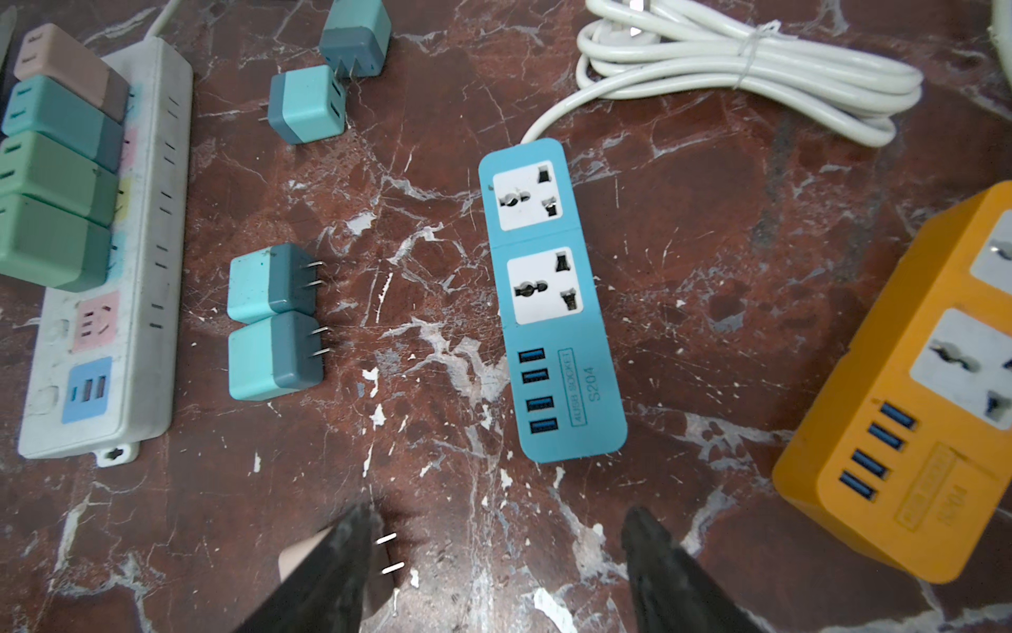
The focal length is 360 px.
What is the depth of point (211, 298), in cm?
25.8
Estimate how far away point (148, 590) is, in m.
0.216
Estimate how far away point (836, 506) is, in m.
0.140
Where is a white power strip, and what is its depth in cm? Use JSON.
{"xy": [103, 363], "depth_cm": 22.4}
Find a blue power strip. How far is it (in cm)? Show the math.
Position in the image: (567, 399)
Edges: (511, 148), (578, 457)
Span in pixels = √((578 − 511)² + (457 − 148)²) = 316 px
Real span ≈ 15.8 cm
Distance from the camera = focal length × real span ÷ span in pixels = 360 × 15.8 ÷ 316 = 18.0 cm
